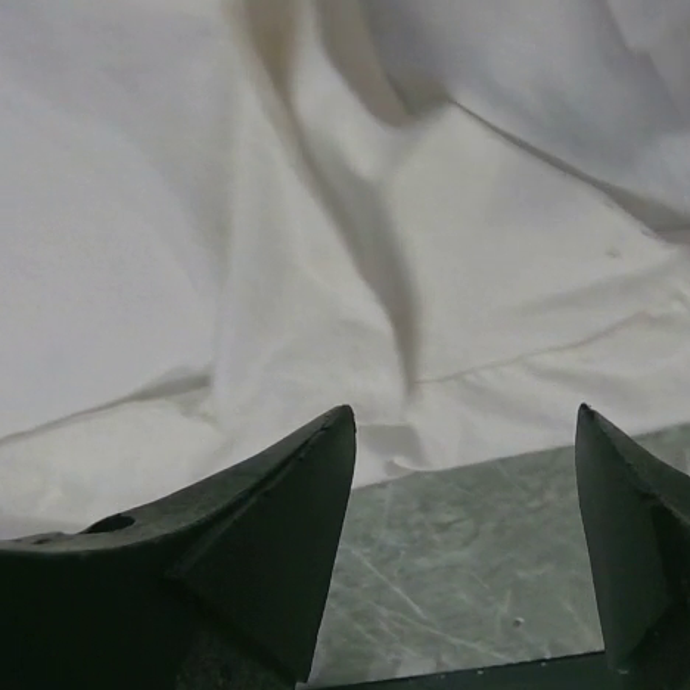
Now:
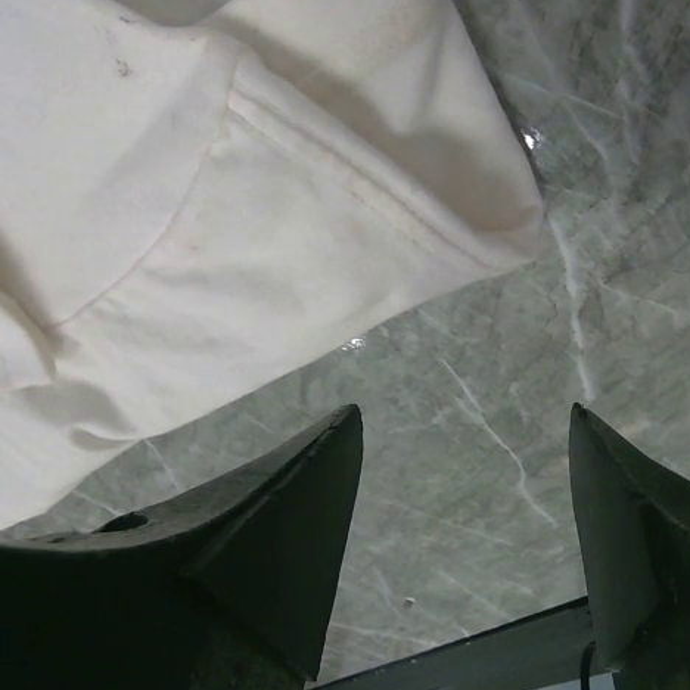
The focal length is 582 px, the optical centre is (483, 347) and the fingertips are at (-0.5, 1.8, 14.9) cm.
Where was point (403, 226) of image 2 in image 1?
out of view
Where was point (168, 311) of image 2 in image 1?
[524, 392]
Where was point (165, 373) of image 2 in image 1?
[484, 431]
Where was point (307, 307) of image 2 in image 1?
[649, 412]
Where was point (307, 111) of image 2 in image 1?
out of view
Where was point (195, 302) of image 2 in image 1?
[552, 391]
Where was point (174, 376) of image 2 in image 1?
[490, 434]
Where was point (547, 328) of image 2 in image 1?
out of view
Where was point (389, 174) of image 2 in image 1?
out of view
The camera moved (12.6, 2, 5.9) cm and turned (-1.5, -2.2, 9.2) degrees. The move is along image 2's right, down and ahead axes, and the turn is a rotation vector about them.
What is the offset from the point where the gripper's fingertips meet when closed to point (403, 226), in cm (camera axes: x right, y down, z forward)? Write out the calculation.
Match in image 1: out of view, so can't triangulate
Depth ~ 14.2 cm
Right of the camera = (x - centre x) * depth / focal length = (403 - 483) * 14.2 / 582 = -2.0 cm
Down from the camera = (y - centre y) * depth / focal length = (226 - 347) * 14.2 / 582 = -3.0 cm
Offset = (right, down, depth) - fingertips = (-2.0, -3.0, 14.2) - (-0.5, 1.8, 14.9) = (-1.5, -4.8, -0.7) cm
Would closing now pinch that exact spot? no
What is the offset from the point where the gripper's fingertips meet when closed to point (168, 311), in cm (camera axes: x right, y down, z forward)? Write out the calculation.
Match in image 1: (524, 392)
Lens distortion: small
Corrected for the turn = (524, 392) rotated by (1.5, 2.2, -9.2) degrees = (552, 368)
Parallax in x = 552 - 168 = 384 px
Pixels from centre = 552 - 483 = 69 px
Depth = (focal length * move right - pixels from centre * move ahead) / parallax = (582 * 12.6 - 69 * 5.9) / 384 = (7333.2 - 407.1) / 384 = 6926.1 / 384 = 18.0 cm
Right of the camera = (x - centre x) * depth / focal length = (168 - 483) * 18.0 / 582 = -9.7 cm
Down from the camera = (y - centre y) * depth / focal length = (311 - 347) * 18.0 / 582 = -1.1 cm
Offset = (right, down, depth) - fingertips = (-9.7, -1.1, 18.0) - (-0.5, 1.8, 14.9) = (-9.2, -2.9, 3.1) cm
Would closing now pinch that exact spot? no
